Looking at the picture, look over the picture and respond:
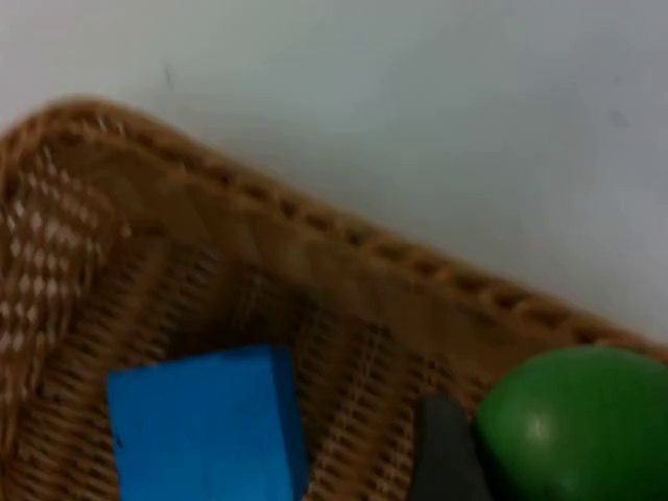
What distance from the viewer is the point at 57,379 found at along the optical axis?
0.837 feet

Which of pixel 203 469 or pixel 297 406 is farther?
pixel 297 406

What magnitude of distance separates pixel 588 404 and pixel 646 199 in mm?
193

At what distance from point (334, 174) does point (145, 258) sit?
8.5cm

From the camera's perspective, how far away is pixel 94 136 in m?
0.207

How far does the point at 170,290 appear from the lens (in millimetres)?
259

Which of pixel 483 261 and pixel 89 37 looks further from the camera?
pixel 89 37

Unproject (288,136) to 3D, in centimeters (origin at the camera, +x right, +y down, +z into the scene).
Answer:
(-1.9, -5.7, 27.1)

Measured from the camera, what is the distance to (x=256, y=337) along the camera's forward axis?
25.3 cm

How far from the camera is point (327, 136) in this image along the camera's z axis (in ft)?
0.886

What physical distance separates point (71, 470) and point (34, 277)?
76 mm

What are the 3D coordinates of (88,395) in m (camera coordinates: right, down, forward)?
(-0.097, 0.050, 0.253)

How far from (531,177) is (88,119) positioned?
16.9cm

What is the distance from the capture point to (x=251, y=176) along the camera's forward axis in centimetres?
20.4

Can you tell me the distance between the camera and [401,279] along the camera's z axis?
196 mm

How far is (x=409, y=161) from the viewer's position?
0.870ft

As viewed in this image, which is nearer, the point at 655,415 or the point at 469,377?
the point at 655,415
